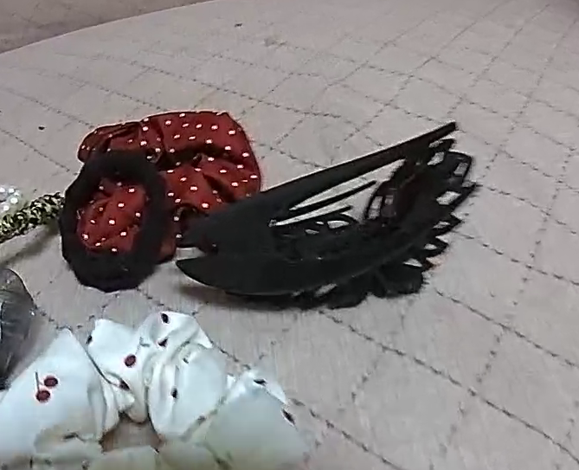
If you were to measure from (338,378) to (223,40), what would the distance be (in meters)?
0.29

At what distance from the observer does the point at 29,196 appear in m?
0.26

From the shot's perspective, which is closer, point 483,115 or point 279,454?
point 279,454

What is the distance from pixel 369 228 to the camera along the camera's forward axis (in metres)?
0.18

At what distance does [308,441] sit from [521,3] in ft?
1.49

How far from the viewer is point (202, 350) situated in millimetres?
148

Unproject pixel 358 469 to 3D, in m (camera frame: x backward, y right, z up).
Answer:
(-0.143, 0.022, -0.066)

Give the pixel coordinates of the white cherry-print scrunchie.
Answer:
(154, 439)

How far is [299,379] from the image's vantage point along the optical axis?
0.550ft

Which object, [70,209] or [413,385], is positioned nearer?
[413,385]

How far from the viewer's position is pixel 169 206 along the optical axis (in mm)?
200

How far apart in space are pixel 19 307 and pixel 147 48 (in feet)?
0.89

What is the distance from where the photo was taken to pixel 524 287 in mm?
188

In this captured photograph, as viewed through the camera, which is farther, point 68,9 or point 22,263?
point 68,9

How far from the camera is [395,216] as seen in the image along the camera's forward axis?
0.584ft

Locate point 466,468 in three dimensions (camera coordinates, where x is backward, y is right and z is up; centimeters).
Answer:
(-13.8, 5.4, -6.4)

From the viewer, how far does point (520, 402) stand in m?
0.15

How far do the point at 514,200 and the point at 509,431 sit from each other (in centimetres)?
11.3

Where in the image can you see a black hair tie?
[111,221]
